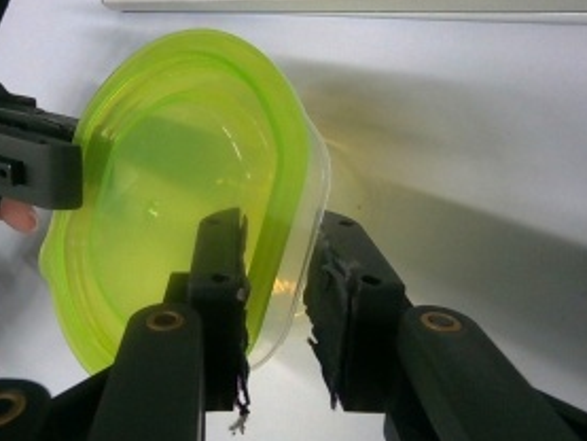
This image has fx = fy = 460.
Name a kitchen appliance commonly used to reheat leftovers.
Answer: A microwave
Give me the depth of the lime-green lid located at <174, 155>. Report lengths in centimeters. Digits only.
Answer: 13.3
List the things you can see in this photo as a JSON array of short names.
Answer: ["clear plastic container", "lime-green lid", "black gripper jaws", "another black gripper", "fingertip", "white surface"]
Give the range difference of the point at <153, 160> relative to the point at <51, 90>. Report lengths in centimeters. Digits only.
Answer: -18.0
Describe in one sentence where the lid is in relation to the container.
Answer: The lime-green lid is on the clear plastic container.
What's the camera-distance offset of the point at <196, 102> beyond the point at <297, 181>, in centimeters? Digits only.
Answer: 3.6
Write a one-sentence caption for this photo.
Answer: A black robot gripper closes in on the edge of a clear plastic container with a lime-green lid.
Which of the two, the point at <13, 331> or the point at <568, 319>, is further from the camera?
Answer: point at <13, 331>
